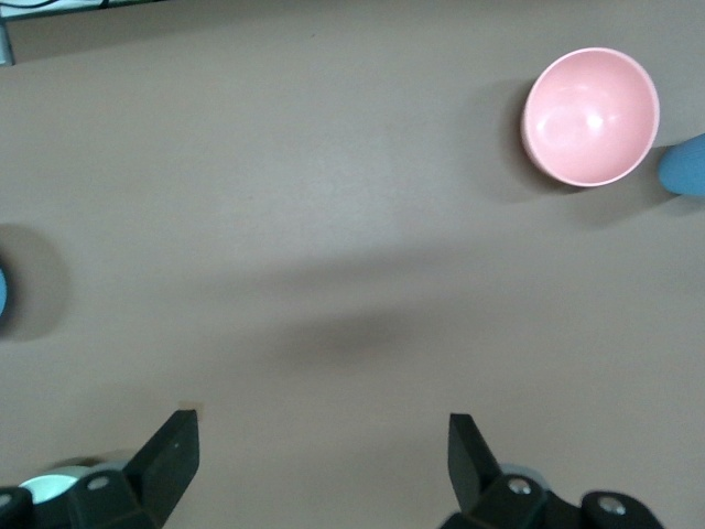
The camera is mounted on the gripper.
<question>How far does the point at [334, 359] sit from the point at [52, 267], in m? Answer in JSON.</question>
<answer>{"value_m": 0.340}</answer>
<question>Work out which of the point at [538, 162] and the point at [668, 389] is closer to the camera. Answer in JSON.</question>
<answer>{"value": "point at [538, 162]"}</answer>
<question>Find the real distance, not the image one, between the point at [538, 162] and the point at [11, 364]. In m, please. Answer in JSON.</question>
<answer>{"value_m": 0.631}</answer>
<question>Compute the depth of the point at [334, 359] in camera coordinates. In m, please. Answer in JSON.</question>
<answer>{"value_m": 0.499}</answer>
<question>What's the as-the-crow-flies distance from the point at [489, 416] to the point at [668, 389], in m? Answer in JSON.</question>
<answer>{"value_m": 0.220}</answer>
